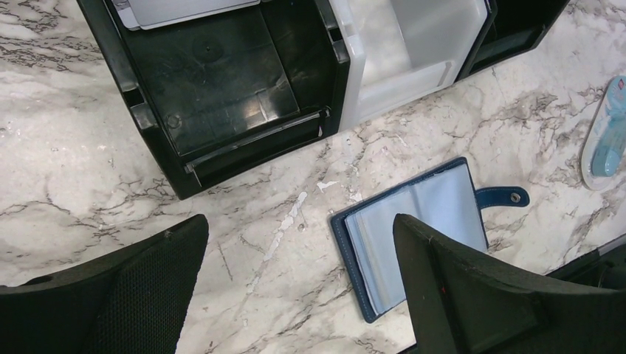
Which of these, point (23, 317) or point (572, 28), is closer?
point (23, 317)

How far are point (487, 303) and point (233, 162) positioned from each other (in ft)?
0.522

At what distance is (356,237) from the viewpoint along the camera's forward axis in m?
0.273

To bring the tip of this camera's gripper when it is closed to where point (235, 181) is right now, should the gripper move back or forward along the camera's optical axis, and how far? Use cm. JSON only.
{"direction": "forward", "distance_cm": 9.2}

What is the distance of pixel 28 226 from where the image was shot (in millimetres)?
194

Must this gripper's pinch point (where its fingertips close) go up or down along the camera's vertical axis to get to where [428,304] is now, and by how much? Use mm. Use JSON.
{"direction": "down", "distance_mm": 23}

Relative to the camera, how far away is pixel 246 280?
9.71 inches

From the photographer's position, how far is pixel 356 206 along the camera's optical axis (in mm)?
280

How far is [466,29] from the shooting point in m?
0.240

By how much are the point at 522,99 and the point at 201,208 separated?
0.359m

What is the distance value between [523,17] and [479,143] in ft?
0.401

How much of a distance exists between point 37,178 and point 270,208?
0.149 metres

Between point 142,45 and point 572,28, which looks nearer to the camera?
point 142,45

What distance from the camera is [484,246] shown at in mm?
320

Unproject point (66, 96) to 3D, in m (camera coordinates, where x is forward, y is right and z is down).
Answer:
(0.200, -0.157, -0.053)

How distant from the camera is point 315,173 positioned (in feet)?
0.872

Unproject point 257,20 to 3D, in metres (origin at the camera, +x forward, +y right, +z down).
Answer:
(0.242, -0.045, -0.122)

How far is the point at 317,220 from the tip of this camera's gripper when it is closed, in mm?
120

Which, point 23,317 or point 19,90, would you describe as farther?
point 19,90

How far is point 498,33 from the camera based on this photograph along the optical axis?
0.284 meters

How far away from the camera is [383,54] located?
0.284 m

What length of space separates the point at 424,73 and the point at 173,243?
0.729 feet

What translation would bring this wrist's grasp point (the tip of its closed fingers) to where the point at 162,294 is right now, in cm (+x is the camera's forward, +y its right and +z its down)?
(-4.6, -4.3, 1.8)

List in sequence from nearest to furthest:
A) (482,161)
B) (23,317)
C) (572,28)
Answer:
(23,317) → (482,161) → (572,28)

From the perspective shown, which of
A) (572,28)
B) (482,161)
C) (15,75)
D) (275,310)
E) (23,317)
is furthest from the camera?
(572,28)

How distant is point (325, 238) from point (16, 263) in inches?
8.08

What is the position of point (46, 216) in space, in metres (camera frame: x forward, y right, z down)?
(0.198, -0.169, 0.022)
